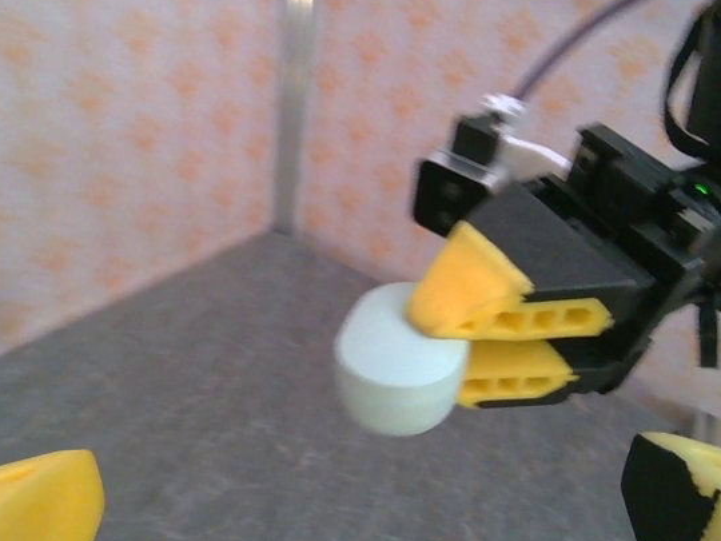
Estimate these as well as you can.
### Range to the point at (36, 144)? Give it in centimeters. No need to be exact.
58

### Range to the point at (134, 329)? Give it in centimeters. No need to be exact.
69

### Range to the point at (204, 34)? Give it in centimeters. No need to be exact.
71

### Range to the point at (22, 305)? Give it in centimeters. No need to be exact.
63

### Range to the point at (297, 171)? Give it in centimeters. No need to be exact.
94

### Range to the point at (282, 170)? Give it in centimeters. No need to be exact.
94

